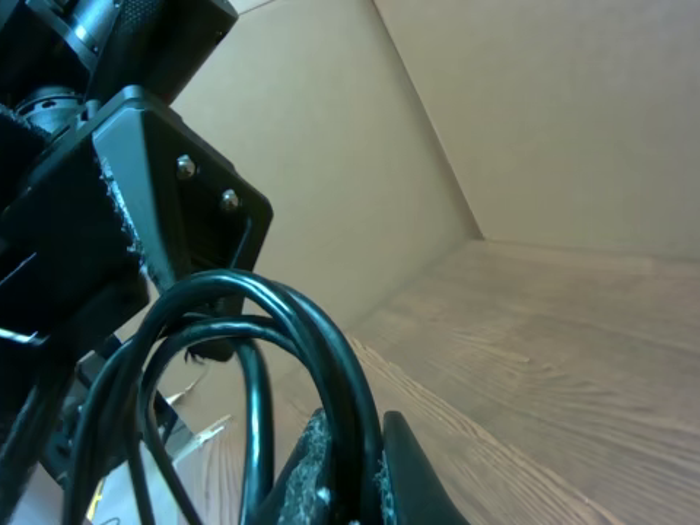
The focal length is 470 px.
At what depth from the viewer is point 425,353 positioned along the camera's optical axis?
817 millimetres

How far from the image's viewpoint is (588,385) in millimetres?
551

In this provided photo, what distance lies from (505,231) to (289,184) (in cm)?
48.2

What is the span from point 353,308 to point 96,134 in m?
0.976

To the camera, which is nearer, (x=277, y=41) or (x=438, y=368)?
(x=438, y=368)

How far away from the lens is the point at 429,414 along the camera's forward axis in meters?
0.667

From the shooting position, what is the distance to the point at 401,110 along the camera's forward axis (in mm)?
1072

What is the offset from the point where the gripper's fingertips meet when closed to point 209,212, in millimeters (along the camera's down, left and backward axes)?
(-52, 53, -73)

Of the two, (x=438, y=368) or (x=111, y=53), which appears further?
(x=438, y=368)

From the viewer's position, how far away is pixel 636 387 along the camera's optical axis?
0.510 m

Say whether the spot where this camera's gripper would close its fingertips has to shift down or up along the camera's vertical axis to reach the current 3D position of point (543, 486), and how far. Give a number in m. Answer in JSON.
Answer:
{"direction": "down", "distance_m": 0.193}

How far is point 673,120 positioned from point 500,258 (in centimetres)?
46.3

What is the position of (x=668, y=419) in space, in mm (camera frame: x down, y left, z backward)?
(157, -320, -456)

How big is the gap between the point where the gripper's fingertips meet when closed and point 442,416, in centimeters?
59.4

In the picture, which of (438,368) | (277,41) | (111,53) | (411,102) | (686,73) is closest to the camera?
(111,53)

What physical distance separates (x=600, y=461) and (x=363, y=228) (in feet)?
2.391

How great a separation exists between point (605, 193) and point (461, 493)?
501 millimetres

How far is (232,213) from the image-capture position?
0.570 ft

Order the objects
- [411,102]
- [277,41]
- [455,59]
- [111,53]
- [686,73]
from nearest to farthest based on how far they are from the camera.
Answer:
[111,53], [686,73], [455,59], [277,41], [411,102]

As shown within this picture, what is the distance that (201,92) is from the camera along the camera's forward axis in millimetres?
964

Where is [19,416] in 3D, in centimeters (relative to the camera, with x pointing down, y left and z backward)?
(5.8, 12.4, -18.3)

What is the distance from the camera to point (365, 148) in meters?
1.069

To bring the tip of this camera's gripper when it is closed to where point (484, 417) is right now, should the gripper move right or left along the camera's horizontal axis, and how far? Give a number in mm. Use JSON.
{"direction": "right", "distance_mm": 170}

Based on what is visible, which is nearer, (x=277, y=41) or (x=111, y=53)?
(x=111, y=53)

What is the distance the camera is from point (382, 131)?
1.072 m

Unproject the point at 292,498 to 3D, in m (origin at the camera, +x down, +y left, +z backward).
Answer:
(0.031, 0.008, -0.063)

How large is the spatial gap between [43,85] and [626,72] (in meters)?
0.634
